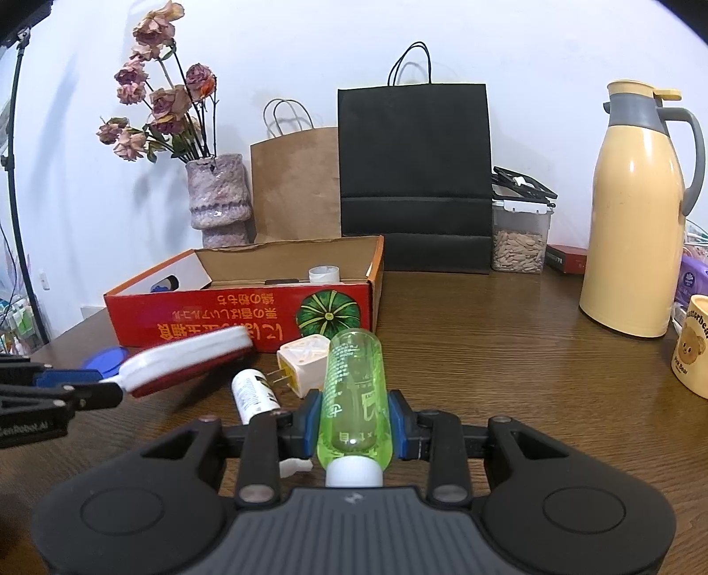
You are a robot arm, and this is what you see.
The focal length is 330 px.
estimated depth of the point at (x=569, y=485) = 5.1 cm.
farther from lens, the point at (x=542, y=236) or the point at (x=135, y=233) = The point at (x=135, y=233).
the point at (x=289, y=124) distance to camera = 59.9 cm.
